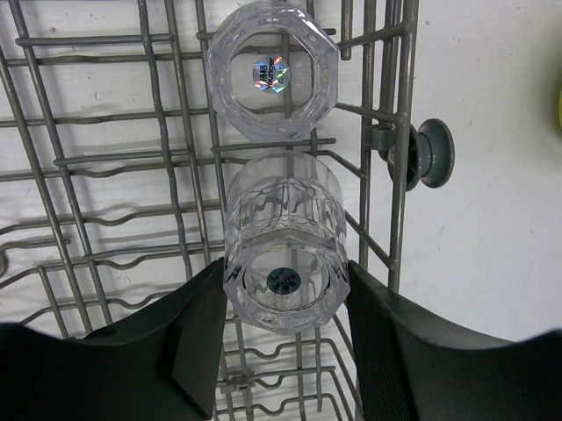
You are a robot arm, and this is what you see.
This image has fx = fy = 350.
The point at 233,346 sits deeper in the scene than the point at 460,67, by 0.044 m.
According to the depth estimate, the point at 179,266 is 0.227 m from the camera.
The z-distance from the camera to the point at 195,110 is 0.192 m.
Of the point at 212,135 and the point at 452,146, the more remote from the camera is the point at 212,135.
